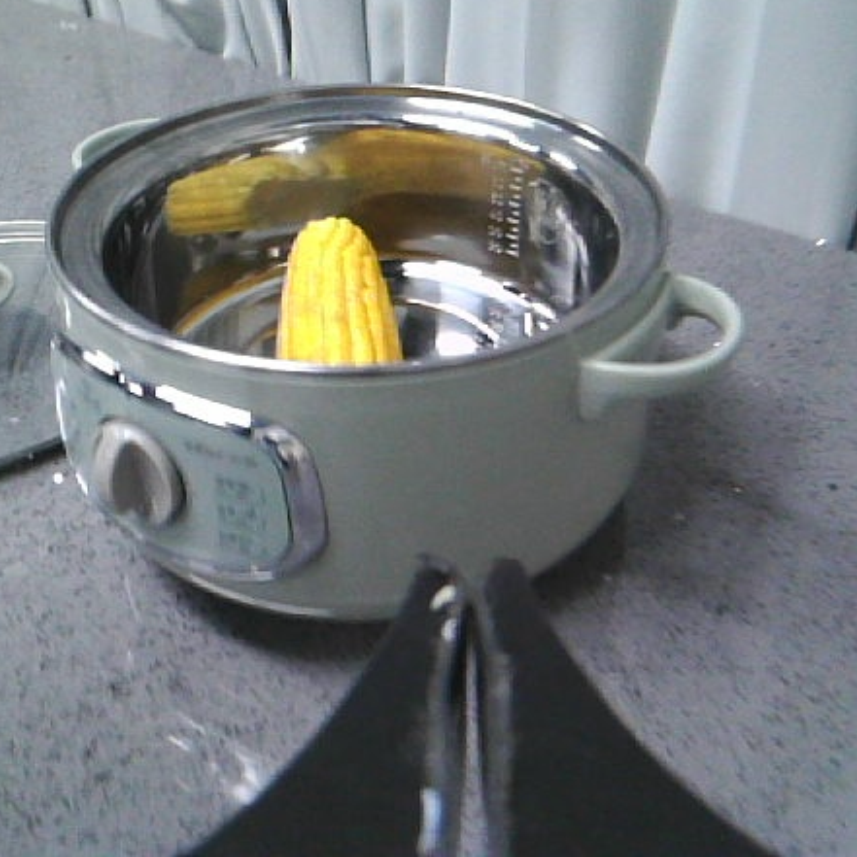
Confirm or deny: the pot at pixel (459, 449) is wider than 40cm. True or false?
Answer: False
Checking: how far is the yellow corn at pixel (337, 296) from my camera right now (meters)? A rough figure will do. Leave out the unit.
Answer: 0.39
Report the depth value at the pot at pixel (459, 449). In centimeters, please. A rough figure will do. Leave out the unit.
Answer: 30
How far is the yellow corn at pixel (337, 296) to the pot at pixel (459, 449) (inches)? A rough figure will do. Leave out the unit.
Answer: 5
